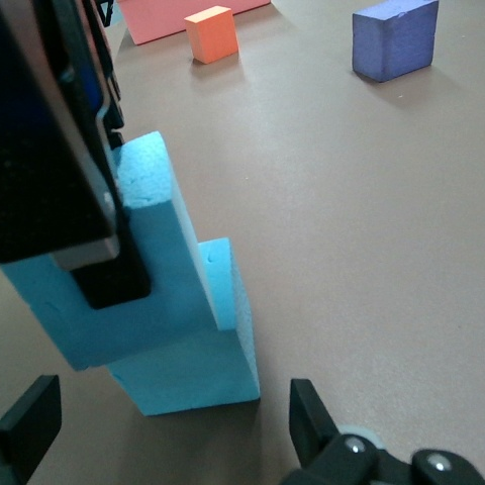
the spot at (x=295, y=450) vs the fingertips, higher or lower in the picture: lower
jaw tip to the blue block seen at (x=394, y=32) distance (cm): 39.9
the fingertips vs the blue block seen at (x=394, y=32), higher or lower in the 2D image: lower
